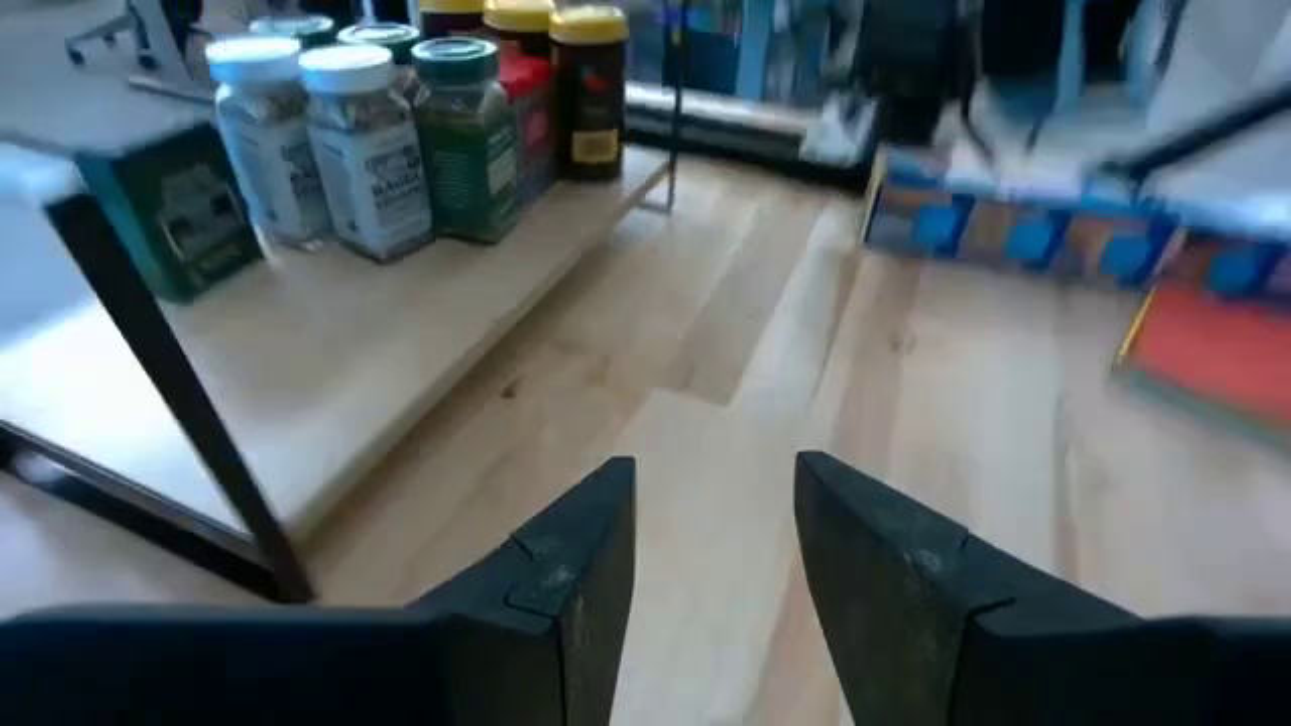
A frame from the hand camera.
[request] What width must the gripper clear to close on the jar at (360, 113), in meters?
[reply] about 0.053 m
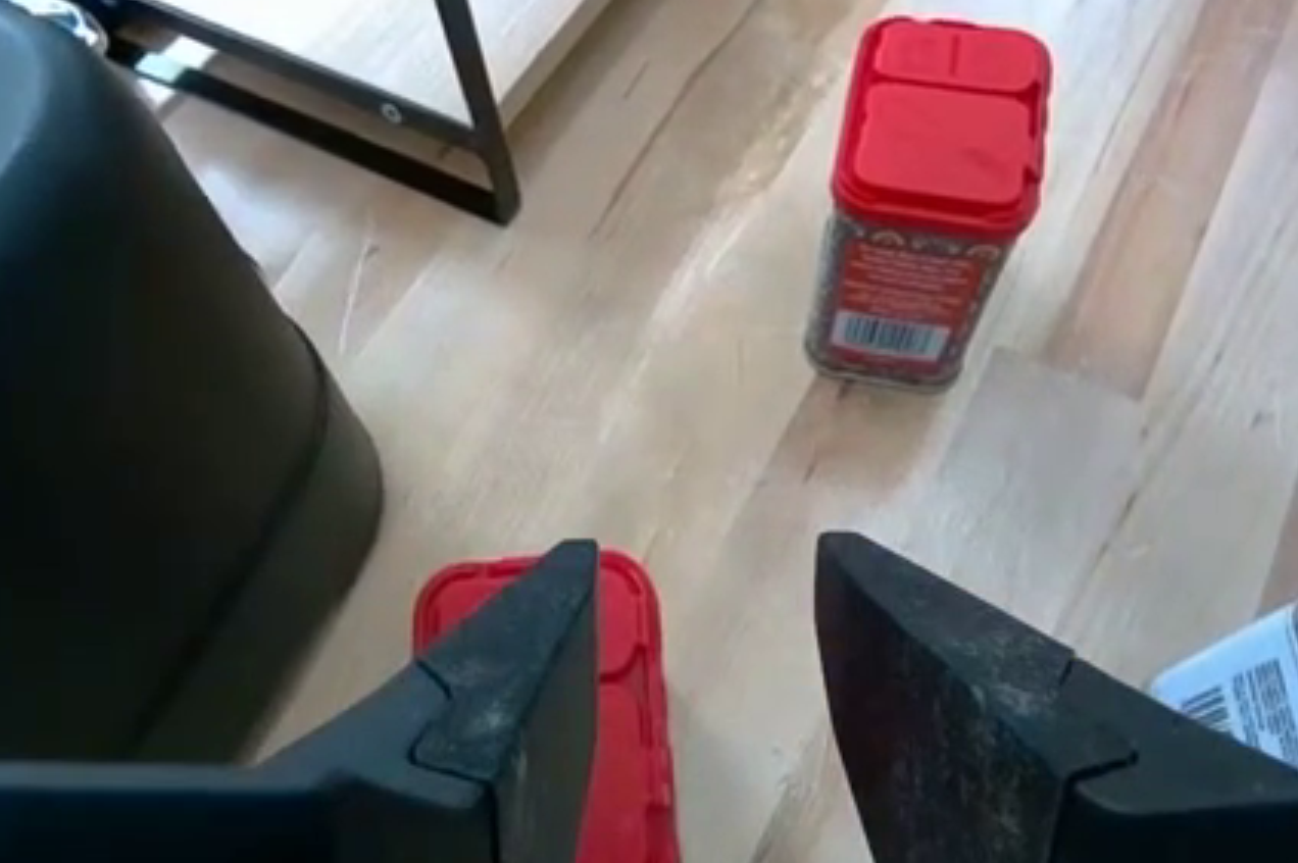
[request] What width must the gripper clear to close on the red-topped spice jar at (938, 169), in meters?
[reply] about 0.046 m
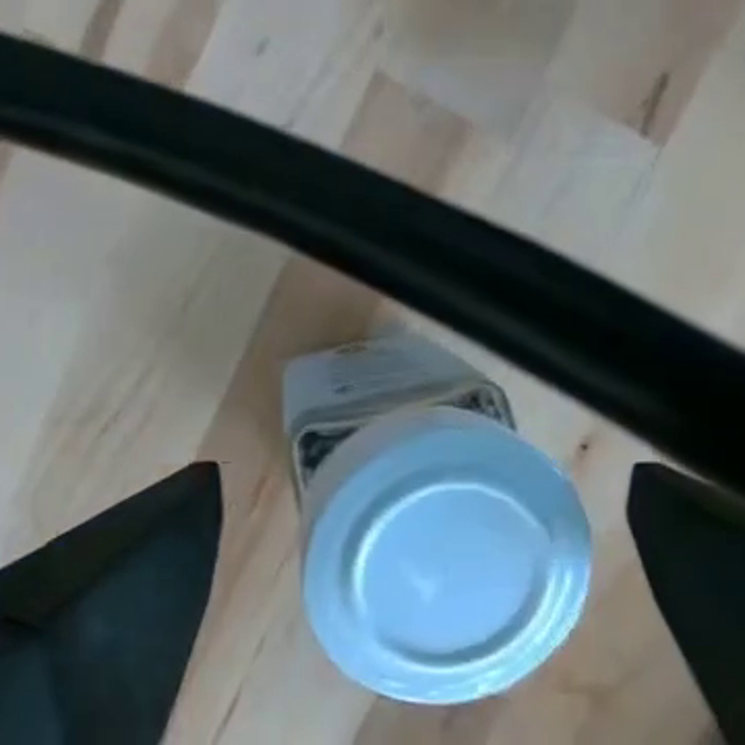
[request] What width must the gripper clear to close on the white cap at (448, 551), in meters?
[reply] about 0.043 m
